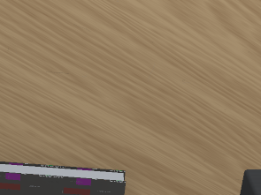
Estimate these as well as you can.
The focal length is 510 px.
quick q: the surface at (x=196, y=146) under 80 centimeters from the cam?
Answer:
yes
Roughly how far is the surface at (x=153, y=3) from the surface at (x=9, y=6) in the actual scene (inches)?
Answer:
4.1 inches
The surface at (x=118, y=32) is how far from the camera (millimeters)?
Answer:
371 millimeters
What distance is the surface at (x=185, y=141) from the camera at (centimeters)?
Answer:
42.2 centimeters
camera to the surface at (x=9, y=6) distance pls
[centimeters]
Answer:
35.8 centimeters
